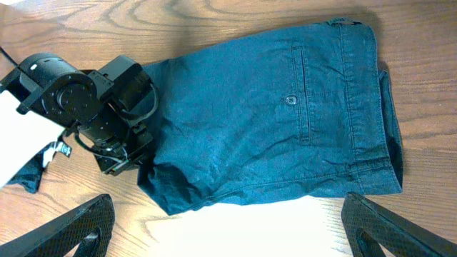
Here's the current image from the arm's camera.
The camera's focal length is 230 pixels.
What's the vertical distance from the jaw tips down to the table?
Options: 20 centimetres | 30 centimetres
30 centimetres
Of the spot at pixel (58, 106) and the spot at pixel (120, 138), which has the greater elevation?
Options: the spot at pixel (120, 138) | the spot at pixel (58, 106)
the spot at pixel (58, 106)
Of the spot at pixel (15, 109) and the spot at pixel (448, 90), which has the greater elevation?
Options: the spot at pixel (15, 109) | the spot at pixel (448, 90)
the spot at pixel (15, 109)
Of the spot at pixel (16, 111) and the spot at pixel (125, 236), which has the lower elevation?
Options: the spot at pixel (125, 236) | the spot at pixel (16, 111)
the spot at pixel (125, 236)
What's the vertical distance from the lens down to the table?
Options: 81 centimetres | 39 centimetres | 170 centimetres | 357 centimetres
39 centimetres
